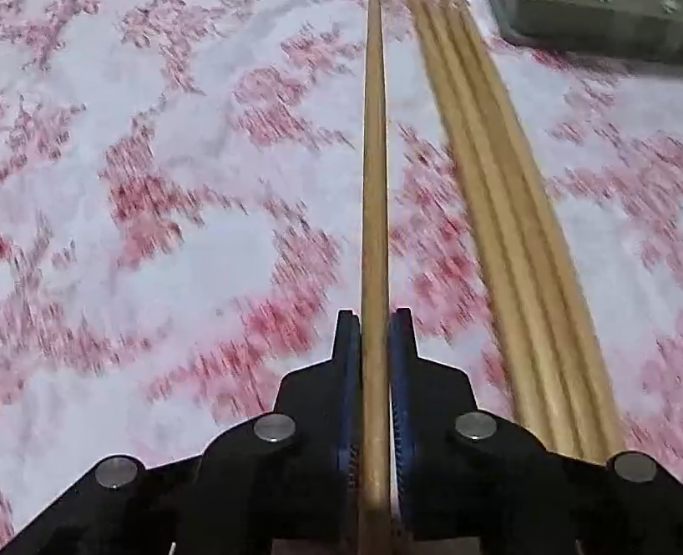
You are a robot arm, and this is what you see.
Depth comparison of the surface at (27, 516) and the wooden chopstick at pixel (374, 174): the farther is the wooden chopstick at pixel (374, 174).
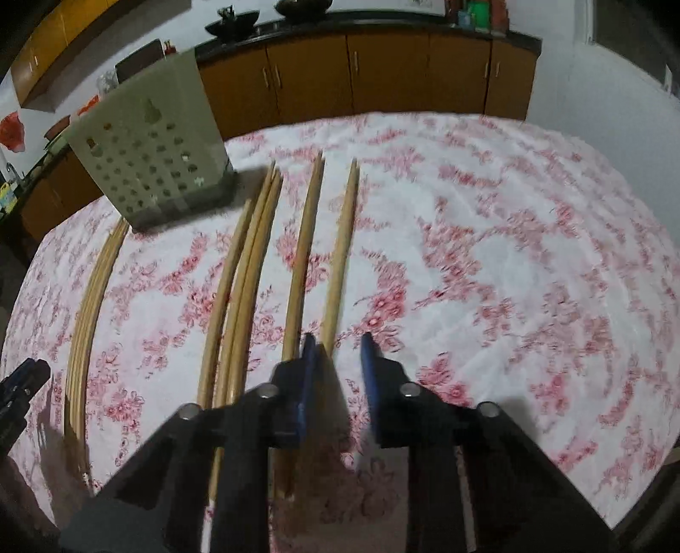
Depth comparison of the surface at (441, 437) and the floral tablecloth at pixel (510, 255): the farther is the floral tablecloth at pixel (510, 255).
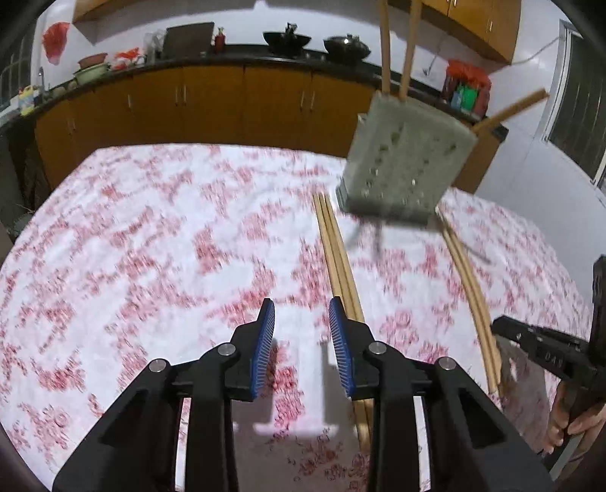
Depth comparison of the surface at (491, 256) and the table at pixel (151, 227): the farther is the surface at (491, 256).
